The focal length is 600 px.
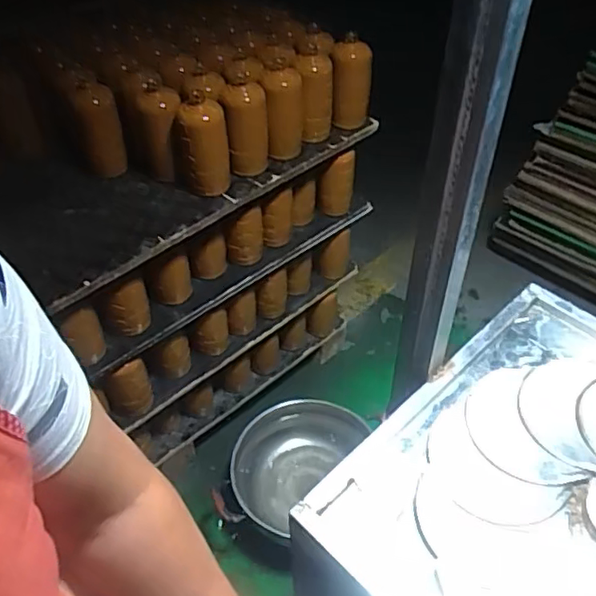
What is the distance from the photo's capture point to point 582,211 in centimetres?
162.1

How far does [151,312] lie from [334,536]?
62.0cm

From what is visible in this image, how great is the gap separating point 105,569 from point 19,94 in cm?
103.3

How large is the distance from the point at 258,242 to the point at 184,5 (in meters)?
0.544

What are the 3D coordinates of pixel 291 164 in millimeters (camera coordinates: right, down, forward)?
(-13, -257, 1151)

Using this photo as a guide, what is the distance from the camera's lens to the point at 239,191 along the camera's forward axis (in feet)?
3.597

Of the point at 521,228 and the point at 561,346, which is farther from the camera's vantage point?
the point at 521,228

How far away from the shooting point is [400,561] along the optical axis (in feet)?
2.202

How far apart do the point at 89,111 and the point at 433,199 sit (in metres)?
1.016

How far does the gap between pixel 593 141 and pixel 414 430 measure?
3.505 ft

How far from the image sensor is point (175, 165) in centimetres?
107.1

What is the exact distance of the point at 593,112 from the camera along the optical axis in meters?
1.457

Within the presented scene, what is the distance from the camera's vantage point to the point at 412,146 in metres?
1.585

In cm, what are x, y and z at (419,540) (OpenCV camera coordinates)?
(14.0, 28.0, 68.8)

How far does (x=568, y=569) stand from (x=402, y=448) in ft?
0.742

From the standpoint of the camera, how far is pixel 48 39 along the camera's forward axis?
3.761ft

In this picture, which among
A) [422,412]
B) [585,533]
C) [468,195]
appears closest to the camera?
[468,195]

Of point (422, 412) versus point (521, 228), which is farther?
point (521, 228)

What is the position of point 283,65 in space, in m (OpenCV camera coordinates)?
(-0.026, -0.426, 1.090)

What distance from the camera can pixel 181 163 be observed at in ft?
3.447

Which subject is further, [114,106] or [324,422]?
[324,422]

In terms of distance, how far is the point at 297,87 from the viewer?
1.084 m

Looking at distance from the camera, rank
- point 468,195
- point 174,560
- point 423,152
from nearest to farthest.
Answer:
point 174,560
point 468,195
point 423,152
